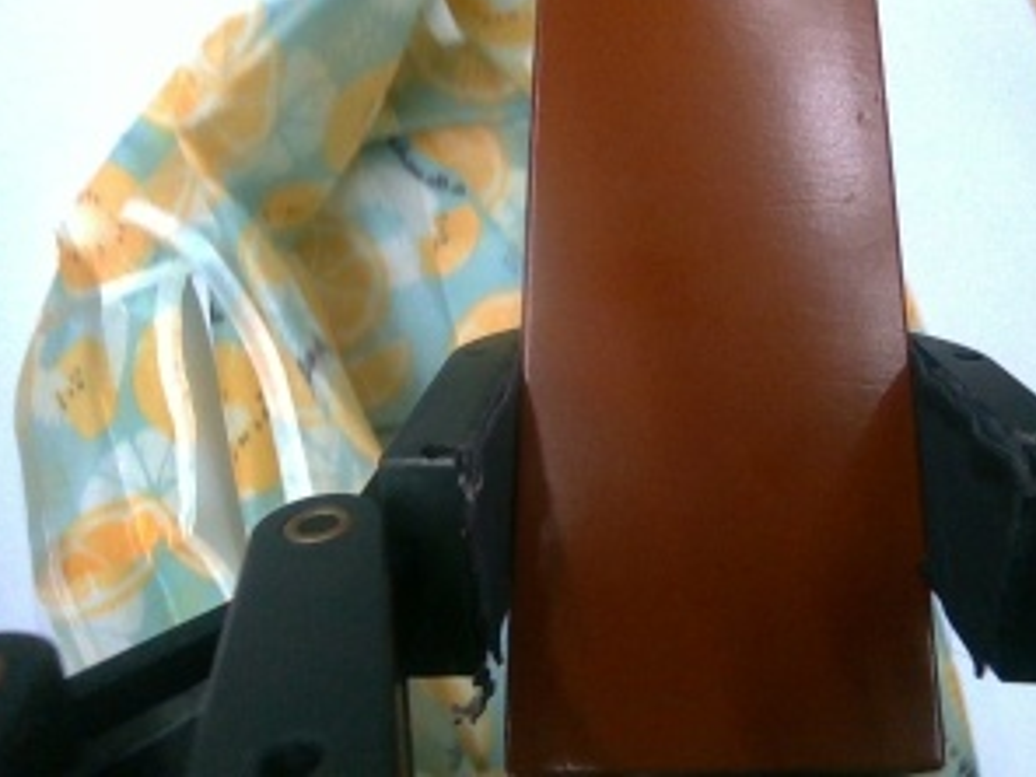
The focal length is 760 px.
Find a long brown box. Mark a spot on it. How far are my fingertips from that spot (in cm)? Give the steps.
Where the fingertips would meet: at (695, 400), depth ≈ 11.2 cm
Long brown box: at (722, 628), depth ≈ 7.7 cm
Ahead = object depth - fingertip depth = 7.7 - 11.2 = -3.5 cm
Right of the fingertips ≈ 0.0 cm
Down from the fingertips ≈ 2.1 cm
Total distance = sqrt(ahead^2 + right^2 + down^2) = sqrt((-3.5)^2 + 0.0^2 + 2.1^2) = 4.1 cm
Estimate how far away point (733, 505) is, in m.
0.08
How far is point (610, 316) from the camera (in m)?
0.09
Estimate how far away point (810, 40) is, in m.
0.10
